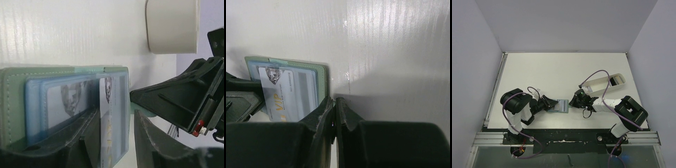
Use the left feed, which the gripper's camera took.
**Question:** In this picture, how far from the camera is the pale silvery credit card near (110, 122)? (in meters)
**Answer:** about 0.174 m

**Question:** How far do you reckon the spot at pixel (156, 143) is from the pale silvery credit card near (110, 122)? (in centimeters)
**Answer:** about 10.0 cm

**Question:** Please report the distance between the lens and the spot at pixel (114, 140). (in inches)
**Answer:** about 7.2 in

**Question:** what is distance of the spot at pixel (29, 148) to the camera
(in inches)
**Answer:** about 2.8 in

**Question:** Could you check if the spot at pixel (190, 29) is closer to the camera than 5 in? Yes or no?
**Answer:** no

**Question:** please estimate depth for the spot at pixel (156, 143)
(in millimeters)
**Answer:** about 76 mm

